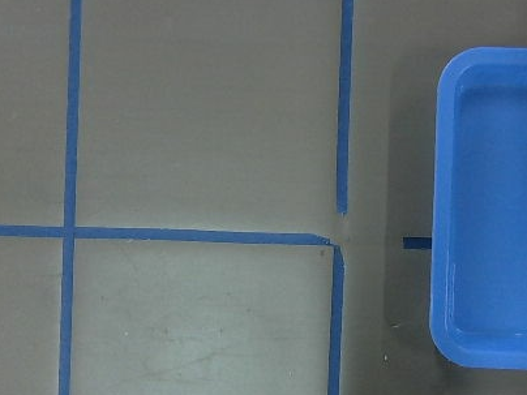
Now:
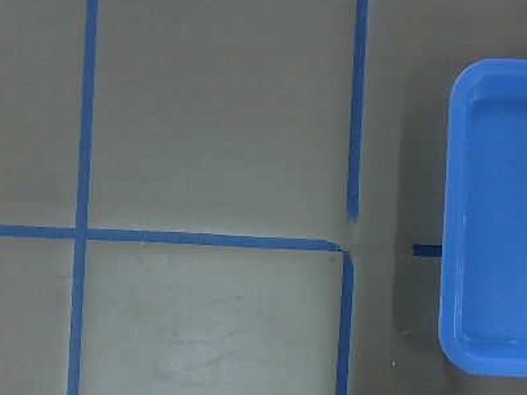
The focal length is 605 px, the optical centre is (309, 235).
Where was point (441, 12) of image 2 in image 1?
[428, 1]
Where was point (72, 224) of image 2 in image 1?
[60, 223]
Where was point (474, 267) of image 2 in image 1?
[466, 259]
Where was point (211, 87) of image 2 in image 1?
[197, 82]
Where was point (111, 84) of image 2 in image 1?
[96, 80]
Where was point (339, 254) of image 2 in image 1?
[329, 248]
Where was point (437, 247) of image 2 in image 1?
[427, 239]
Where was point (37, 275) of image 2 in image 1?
[25, 275]
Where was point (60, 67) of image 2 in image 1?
[45, 64]
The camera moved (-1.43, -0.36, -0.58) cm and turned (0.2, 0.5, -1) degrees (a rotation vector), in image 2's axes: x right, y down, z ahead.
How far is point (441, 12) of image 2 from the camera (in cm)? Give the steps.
Same point in image 1: (428, 1)
Lens distortion: small
Without the rotation = (428, 1) rotated by (-0.2, -0.5, 1) degrees = (426, 6)
Shift in x = 426 − 441 = -15 px
Pixels from centre = 426 − 309 = 117 px
Depth = (focal length × move right − pixels from centre × move ahead) / shift = (605 × (-1.43) − 117 × (-0.58)) / (-15) = (-865.15 − (-67.86)) / (-15) = -797.29 / (-15) = 53.2 cm
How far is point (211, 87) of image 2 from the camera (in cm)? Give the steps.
Same point in image 1: (197, 82)
Lens distortion: small
Without the rotation = (197, 82) rotated by (-0.2, -0.5, 1) degrees = (194, 82)
Shift in x = 194 − 211 = -17 px
Pixels from centre = 194 − 309 = -115 px
Depth = (focal length × move right − pixels from centre × move ahead) / shift = (605 × (-1.43) − (-115) × (-0.58)) / (-17) = (-865.15 − 66.7) / (-17) = -931.85 / (-17) = 54.8 cm
